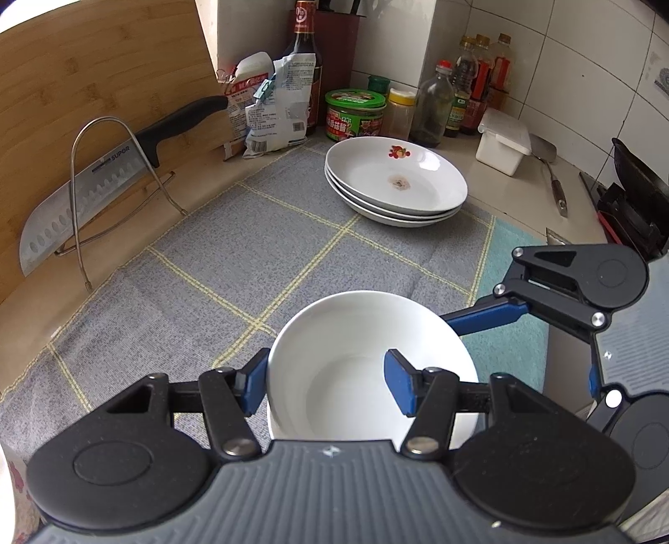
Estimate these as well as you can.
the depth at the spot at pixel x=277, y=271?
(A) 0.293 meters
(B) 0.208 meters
(A)
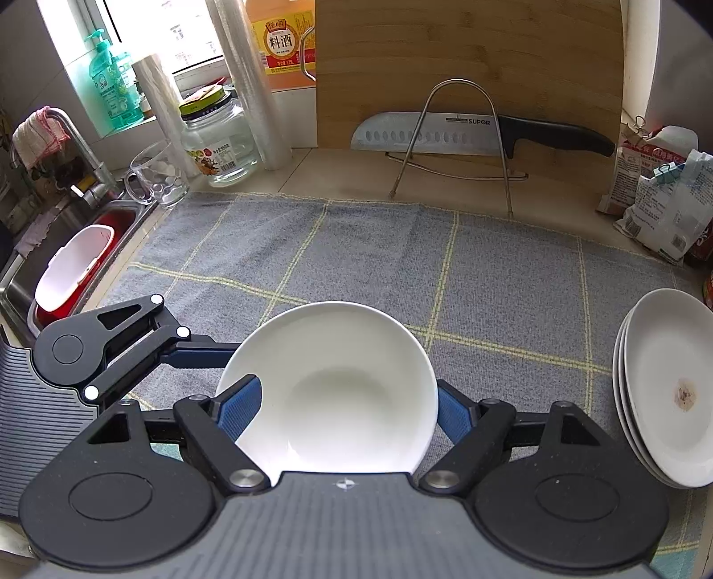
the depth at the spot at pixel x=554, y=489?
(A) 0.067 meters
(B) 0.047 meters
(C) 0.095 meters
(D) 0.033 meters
(B)
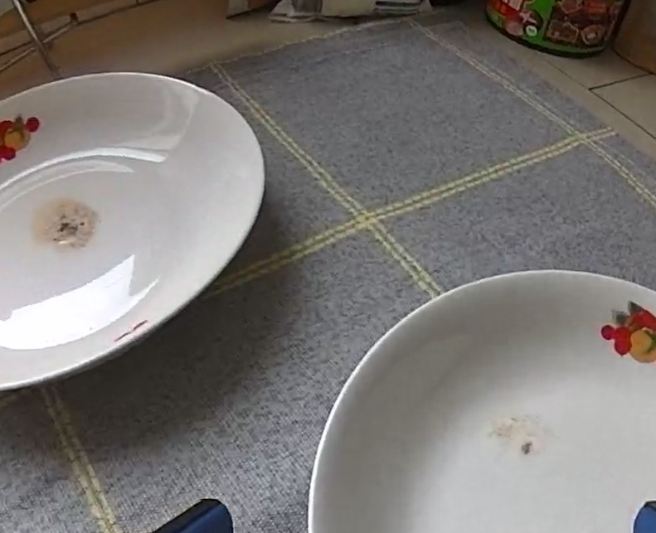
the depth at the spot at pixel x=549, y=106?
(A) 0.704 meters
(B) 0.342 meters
(B)
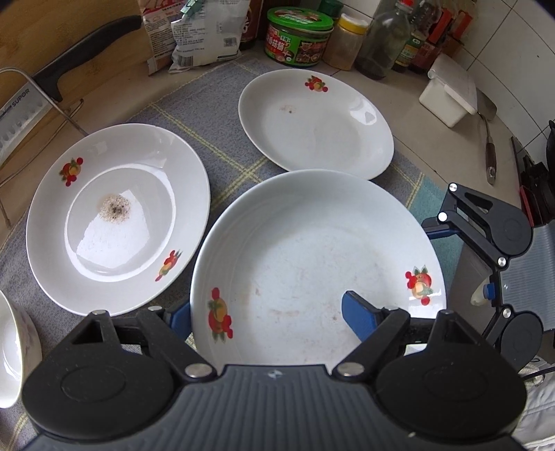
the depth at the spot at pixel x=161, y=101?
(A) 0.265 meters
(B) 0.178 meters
(A)
